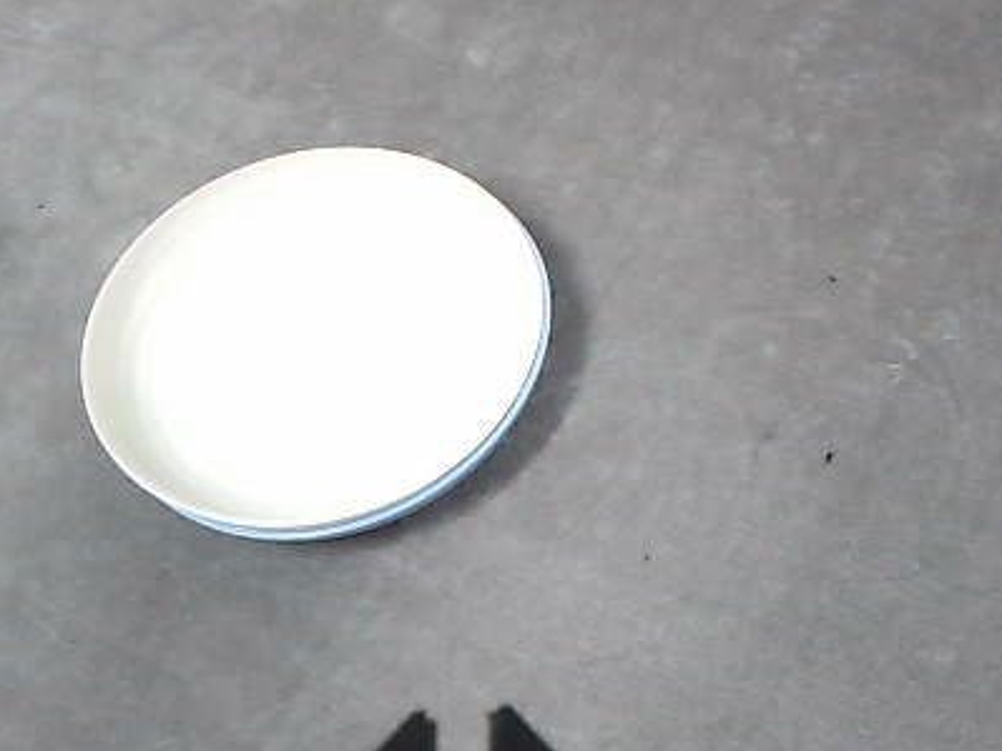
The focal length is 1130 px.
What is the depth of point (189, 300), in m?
0.529
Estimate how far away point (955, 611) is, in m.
0.397
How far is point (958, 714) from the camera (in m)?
0.380
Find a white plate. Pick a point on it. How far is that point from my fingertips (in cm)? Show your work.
Where the fingertips would meet: pixel (466, 748), depth ≈ 12.3 cm
White plate: pixel (315, 335), depth ≈ 51.0 cm
Ahead = object depth − fingertip depth = 51.0 − 12.3 = 38.7 cm
Right of the fingertips ≈ -6.5 cm
Down from the fingertips ≈ -9.3 cm
Straight-line distance = √(ahead² + right² + down²) = √(38.7² + (-6.5)² + (-9.3)²) = 40.3 cm
